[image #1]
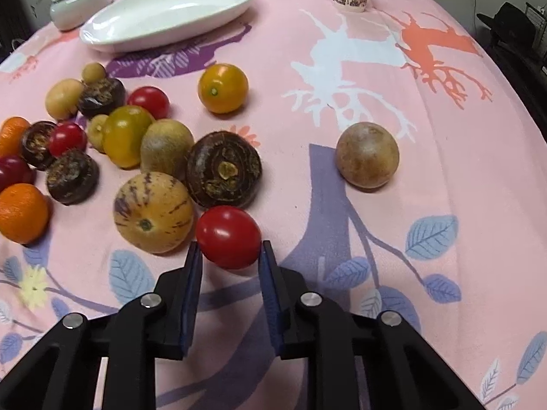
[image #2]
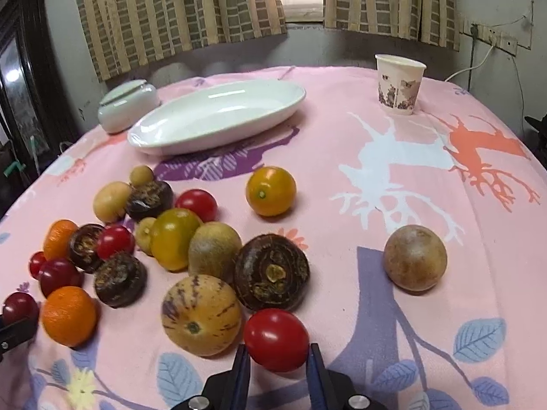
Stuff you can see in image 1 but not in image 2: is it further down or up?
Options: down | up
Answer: down
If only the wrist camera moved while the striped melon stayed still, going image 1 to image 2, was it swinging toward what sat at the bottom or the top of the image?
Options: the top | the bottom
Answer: the top
